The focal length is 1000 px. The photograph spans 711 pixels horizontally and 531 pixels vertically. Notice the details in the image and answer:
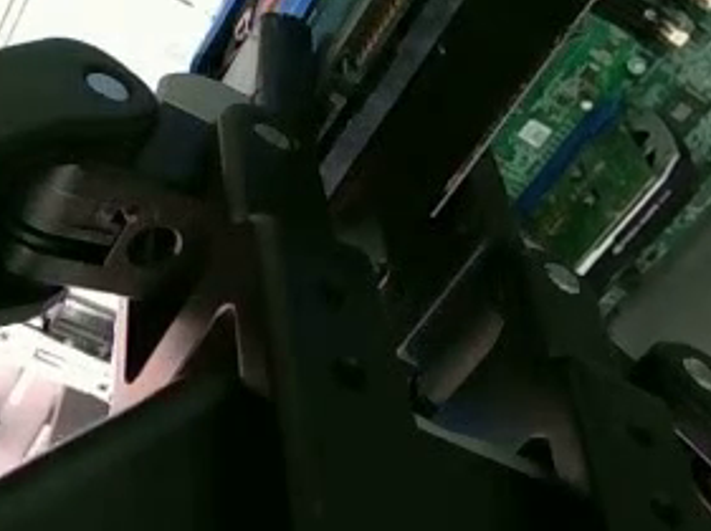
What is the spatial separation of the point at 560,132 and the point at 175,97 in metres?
0.38

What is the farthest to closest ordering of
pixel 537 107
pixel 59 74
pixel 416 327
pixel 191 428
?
pixel 537 107, pixel 416 327, pixel 59 74, pixel 191 428

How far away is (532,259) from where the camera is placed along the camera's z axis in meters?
0.13

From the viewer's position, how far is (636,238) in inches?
20.17

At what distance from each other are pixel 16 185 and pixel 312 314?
0.112 feet

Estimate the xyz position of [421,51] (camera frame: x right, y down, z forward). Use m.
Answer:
(0.008, -0.028, 0.129)

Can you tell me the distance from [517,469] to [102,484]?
4.0 centimetres

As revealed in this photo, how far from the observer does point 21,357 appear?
1.156 feet

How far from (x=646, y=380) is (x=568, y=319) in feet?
0.04

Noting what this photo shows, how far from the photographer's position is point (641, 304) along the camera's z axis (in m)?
0.53

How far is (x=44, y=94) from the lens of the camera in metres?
0.10

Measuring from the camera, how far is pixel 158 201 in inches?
4.24

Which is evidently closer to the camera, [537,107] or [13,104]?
[13,104]

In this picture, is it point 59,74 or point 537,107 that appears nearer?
point 59,74

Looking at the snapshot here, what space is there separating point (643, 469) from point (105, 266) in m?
0.06

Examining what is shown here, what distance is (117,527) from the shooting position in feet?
0.23

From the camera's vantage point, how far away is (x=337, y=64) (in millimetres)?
133

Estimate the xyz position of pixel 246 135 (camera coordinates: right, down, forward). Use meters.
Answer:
(-0.012, -0.015, 0.112)

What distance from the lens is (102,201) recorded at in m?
0.10

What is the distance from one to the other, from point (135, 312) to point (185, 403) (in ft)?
0.11

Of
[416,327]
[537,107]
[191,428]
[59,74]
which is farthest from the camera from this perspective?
[537,107]

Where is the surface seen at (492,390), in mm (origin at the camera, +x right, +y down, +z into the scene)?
(16, 14, 119)

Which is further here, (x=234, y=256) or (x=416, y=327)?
(x=416, y=327)
